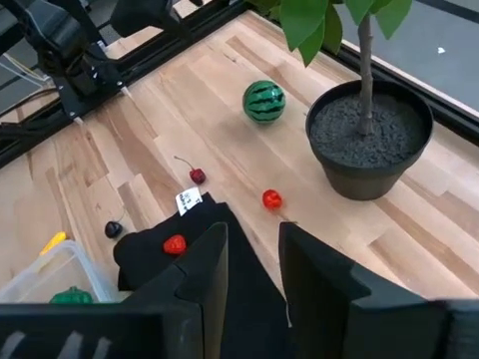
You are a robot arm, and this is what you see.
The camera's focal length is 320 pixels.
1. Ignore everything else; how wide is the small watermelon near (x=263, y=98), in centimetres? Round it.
I'd put it at 6 cm.
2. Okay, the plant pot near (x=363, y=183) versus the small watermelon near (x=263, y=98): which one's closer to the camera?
It's the plant pot.
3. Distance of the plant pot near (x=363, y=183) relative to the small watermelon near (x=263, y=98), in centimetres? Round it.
Around 19 cm, point to point.
